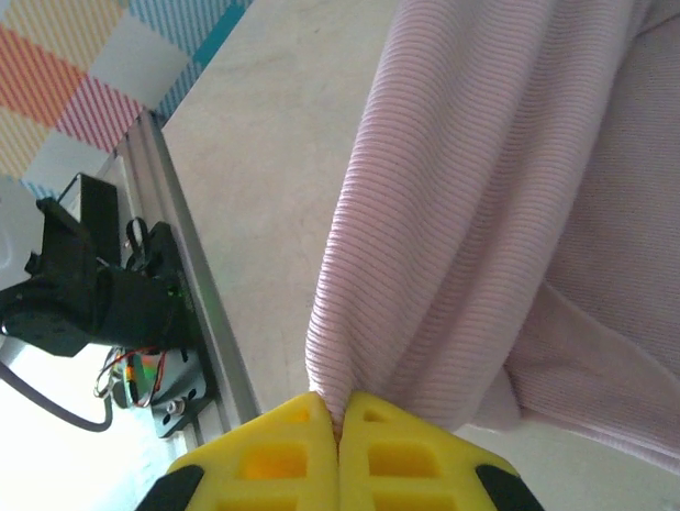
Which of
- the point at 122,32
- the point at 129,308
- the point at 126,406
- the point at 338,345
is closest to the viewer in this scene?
the point at 338,345

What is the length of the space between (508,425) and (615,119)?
0.15 m

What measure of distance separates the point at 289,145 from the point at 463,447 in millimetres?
307

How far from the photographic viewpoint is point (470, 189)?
10.9 centimetres

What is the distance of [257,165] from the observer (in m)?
0.36

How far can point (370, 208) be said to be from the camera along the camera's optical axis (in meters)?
0.09

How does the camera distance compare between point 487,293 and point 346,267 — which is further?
point 487,293

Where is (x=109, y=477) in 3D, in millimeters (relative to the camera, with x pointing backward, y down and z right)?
(-371, 195, -203)

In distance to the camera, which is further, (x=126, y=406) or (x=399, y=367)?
(x=126, y=406)

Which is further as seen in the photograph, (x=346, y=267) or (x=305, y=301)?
(x=305, y=301)

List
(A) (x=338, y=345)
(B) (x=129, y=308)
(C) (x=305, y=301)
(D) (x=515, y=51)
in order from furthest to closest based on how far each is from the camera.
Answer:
(B) (x=129, y=308) > (C) (x=305, y=301) > (D) (x=515, y=51) > (A) (x=338, y=345)

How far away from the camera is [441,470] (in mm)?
63

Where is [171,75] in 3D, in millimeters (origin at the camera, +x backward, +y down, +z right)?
(-545, -231, -215)

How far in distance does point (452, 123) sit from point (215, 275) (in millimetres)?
287

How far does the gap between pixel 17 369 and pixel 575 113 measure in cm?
70.9

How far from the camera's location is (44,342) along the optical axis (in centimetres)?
28.5

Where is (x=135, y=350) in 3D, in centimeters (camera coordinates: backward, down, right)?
(-34.1, 7.6, -16.4)

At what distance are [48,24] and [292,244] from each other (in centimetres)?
39.0

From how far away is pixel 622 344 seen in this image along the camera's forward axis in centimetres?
17.4

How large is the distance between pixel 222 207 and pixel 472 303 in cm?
30.0

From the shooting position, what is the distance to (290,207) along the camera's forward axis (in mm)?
323

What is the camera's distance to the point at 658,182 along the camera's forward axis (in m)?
0.18

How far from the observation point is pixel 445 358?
11.3 cm
